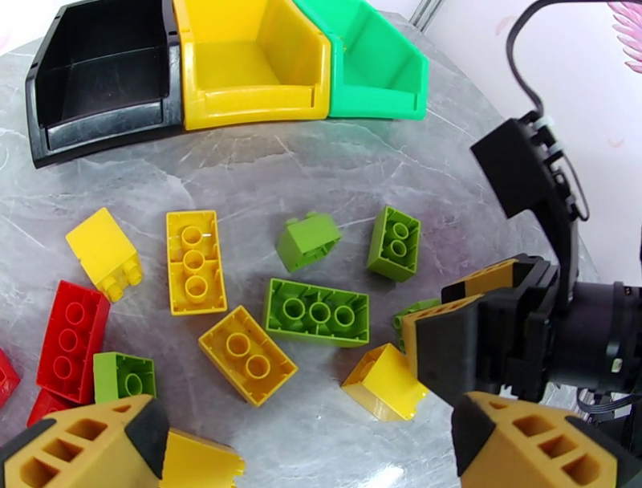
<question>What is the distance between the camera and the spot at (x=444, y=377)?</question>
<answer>15.7 centimetres.</answer>
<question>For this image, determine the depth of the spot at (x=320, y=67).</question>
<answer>24.5 centimetres.</answer>
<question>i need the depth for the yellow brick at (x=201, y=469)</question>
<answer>13.1 centimetres.</answer>
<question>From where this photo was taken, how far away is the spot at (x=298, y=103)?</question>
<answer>25.1 centimetres.</answer>
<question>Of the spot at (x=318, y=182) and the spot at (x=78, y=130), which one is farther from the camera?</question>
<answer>The spot at (x=318, y=182).</answer>
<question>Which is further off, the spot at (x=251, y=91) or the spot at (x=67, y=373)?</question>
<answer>The spot at (x=251, y=91).</answer>
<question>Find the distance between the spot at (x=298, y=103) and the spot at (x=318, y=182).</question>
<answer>6.8 centimetres.</answer>
